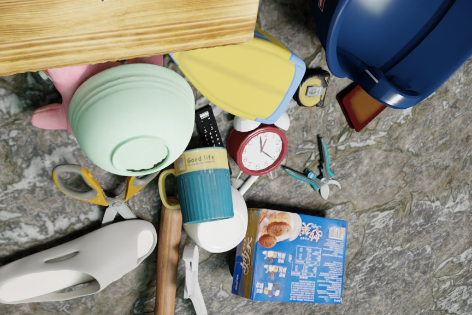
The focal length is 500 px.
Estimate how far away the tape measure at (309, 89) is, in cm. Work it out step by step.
Edges: (316, 67), (307, 107)
True span ≈ 6.6 cm
Span in the image = √((316 - 307)² + (107 - 67)²) = 41 px
Distance = focal length · true span / span in the image = 500 · 6.6 / 41 = 80.5 cm
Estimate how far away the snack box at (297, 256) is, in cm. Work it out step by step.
Edges: (235, 256), (344, 256)
True span ≈ 19.9 cm
Span in the image = 344 - 235 = 109 px
Distance = focal length · true span / span in the image = 500 · 19.9 / 109 = 91.3 cm
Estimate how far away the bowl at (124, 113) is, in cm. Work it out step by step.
Edges: (68, 117), (195, 117)
True span ≈ 14.7 cm
Span in the image = 195 - 68 = 127 px
Distance = focal length · true span / span in the image = 500 · 14.7 / 127 = 57.9 cm
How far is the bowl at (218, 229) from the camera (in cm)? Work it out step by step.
Edges: (193, 241), (245, 200)
True span ≈ 11.0 cm
Span in the image = √((245 - 193)² + (241 - 200)²) = 66 px
Distance = focal length · true span / span in the image = 500 · 11.0 / 66 = 83.3 cm
